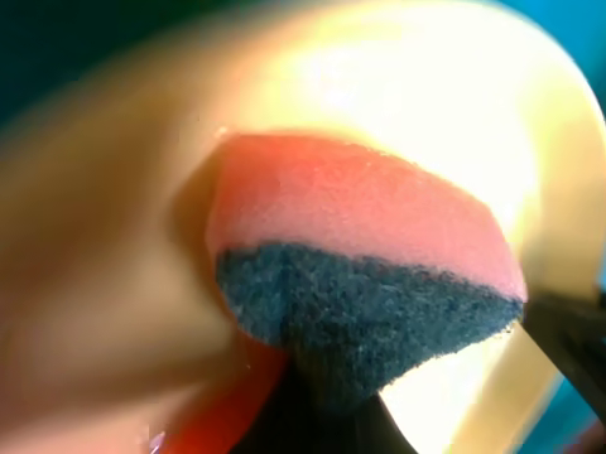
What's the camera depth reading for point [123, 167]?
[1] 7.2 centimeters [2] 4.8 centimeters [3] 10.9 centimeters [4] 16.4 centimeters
1
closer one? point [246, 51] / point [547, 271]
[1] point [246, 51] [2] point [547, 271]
1
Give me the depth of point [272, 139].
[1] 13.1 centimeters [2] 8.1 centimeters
2
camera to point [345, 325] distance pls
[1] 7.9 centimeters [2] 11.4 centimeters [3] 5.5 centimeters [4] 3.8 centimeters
1
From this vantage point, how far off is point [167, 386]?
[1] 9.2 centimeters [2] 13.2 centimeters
1
